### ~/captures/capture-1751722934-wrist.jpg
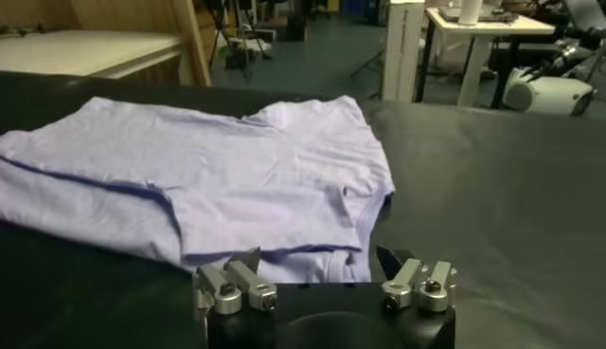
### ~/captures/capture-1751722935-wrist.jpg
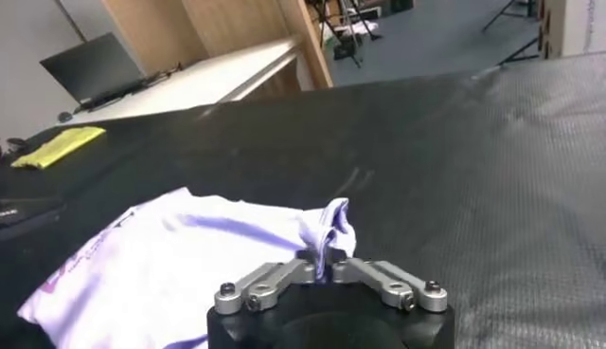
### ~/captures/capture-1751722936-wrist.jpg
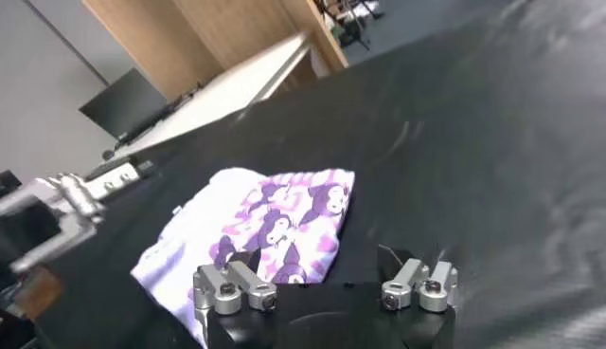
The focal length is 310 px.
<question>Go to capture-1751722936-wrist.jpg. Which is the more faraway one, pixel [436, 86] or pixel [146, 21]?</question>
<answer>pixel [146, 21]</answer>
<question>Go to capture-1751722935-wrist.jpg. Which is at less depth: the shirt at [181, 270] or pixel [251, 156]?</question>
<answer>shirt at [181, 270]</answer>
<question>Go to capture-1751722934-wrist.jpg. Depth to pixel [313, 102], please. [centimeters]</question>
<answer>53.9</answer>
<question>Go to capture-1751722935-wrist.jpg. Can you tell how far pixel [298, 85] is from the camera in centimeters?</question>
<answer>126.5</answer>
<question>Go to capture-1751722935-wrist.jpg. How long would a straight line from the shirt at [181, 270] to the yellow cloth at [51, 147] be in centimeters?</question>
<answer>105.0</answer>
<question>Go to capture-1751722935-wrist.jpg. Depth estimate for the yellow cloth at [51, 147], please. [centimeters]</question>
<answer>99.5</answer>
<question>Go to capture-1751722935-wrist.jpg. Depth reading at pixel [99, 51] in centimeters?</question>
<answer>142.2</answer>
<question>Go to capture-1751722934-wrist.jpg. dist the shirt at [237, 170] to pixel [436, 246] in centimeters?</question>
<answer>23.7</answer>
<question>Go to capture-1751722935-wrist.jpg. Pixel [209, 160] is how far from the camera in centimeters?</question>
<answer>49.6</answer>
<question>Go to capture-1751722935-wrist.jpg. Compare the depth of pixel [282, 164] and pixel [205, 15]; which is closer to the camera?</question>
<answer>pixel [282, 164]</answer>
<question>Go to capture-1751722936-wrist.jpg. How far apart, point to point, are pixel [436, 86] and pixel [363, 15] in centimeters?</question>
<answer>414.9</answer>
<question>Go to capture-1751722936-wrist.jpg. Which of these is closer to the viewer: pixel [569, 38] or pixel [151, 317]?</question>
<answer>pixel [569, 38]</answer>
